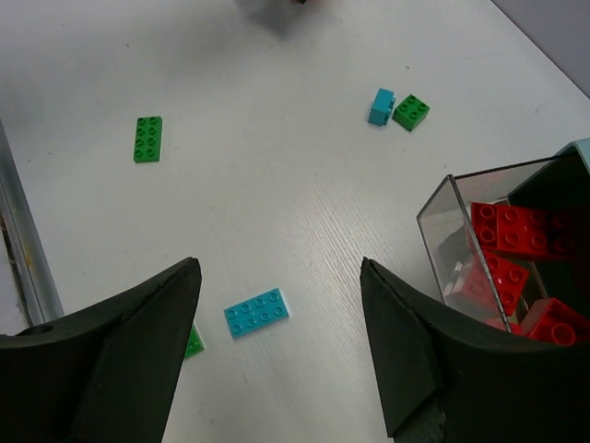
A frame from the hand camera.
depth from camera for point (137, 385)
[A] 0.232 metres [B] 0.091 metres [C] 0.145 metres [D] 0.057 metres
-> B
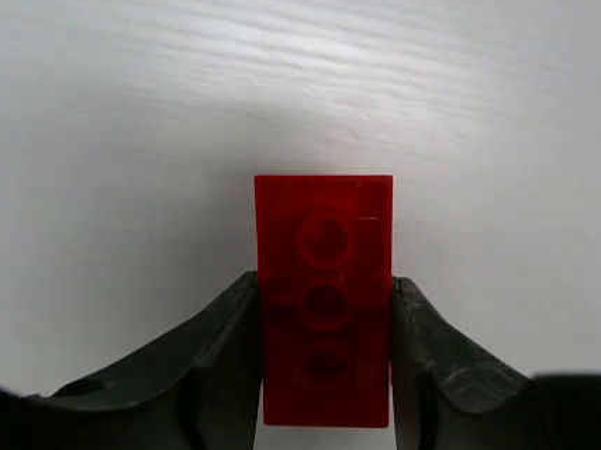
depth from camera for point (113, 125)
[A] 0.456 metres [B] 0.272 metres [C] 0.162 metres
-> C
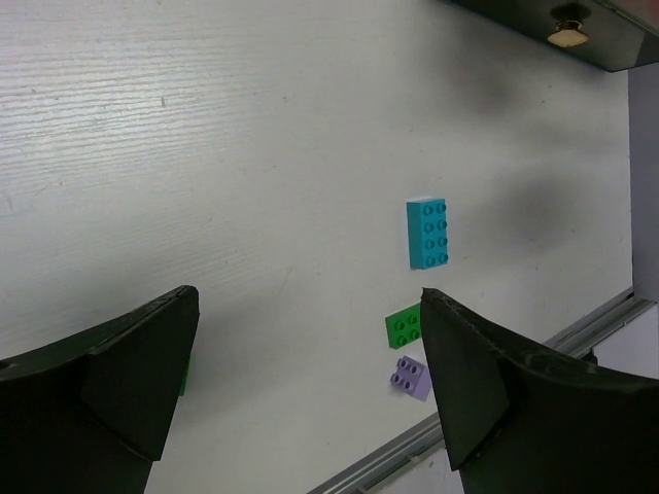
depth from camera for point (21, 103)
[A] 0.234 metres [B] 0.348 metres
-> A
